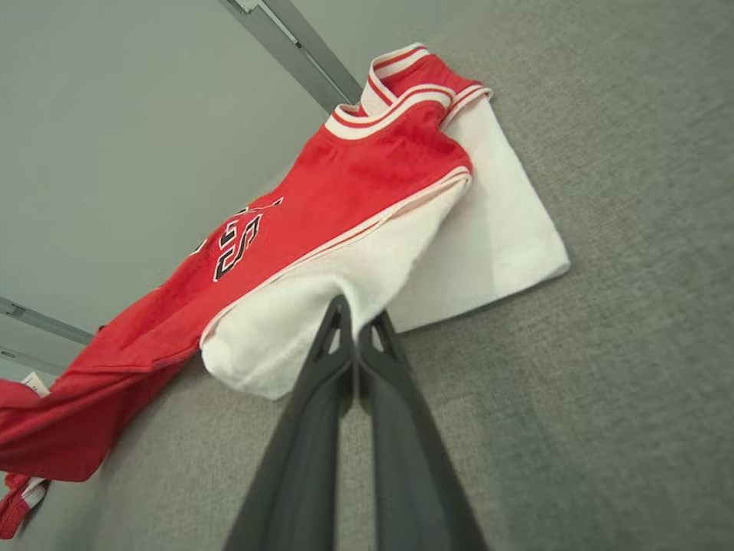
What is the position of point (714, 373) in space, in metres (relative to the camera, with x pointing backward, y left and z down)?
(-0.100, -0.090, 0.025)

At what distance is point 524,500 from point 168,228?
0.789 metres

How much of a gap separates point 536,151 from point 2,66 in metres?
0.758

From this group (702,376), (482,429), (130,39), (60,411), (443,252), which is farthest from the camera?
(130,39)

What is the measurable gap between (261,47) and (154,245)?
46.0 cm

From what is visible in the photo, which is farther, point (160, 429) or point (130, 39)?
point (130, 39)

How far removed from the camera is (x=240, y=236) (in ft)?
0.854

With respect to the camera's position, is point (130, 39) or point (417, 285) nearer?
point (417, 285)

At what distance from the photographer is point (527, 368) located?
12.8cm

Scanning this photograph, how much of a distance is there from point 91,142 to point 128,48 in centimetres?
18.3

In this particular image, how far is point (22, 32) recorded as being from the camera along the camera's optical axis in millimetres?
486

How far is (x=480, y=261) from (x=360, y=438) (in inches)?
3.39

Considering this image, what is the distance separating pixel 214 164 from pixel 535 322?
65.6cm

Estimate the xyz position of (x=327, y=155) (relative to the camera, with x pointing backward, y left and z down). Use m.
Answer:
(-0.237, 0.025, -0.075)

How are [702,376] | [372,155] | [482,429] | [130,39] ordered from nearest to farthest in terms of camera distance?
1. [702,376]
2. [482,429]
3. [372,155]
4. [130,39]

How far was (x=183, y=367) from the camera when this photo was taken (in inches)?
10.79

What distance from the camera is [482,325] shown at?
0.471ft

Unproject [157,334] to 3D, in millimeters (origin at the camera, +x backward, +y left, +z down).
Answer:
(-252, 145, 41)

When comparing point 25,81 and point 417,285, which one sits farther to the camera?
point 25,81

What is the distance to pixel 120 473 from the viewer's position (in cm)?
27.2

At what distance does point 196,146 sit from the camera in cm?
63.3

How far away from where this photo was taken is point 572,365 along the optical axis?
0.121 meters

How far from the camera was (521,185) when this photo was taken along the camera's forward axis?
0.528 feet
